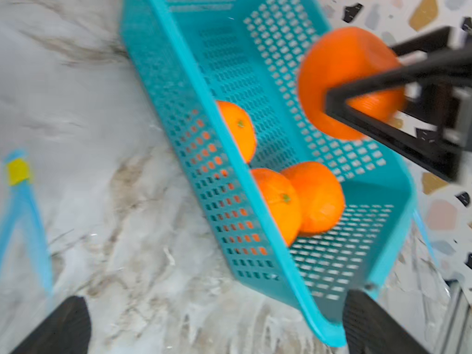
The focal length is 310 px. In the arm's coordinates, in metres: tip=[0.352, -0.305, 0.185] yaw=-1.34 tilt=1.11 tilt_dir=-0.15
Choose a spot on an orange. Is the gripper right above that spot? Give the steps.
Orange: pixel (317, 185)
Spot straight below the gripper: (72, 317)
Error right in the picture: about 0.194 m
Error up in the picture: about 0.109 m
Picture right, in the arm's axes = (cos(yaw), sin(yaw)) = (cos(-1.34), sin(-1.34)) = (0.229, -0.973)
Picture up, in the arm's axes = (-sin(yaw), cos(yaw)) = (0.973, 0.229)
Move = error right * picture right + error up * picture up = 0.194 * (0.229, -0.973) + 0.109 * (0.973, 0.229) = (0.150, -0.164) m
Target = tip + move = (0.352, -0.305) + (0.150, -0.164) = (0.502, -0.469) m
Distance to move = sqrt(0.150^2 + (-0.164)^2) = 0.222 m
Lined up (within 0.02 m)? 0.222 >= 0.02, so no
